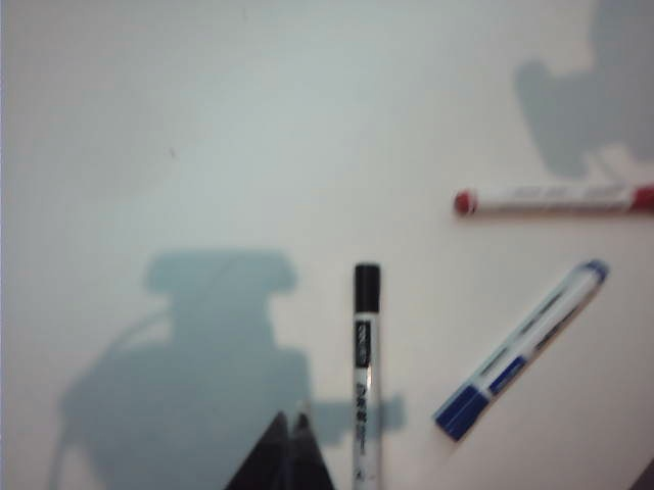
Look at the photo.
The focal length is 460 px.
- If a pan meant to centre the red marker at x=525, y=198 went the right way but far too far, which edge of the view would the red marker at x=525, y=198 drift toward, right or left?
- left
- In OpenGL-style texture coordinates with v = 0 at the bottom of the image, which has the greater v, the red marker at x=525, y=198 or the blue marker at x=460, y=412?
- the red marker
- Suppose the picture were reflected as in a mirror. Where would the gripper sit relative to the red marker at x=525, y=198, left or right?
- right
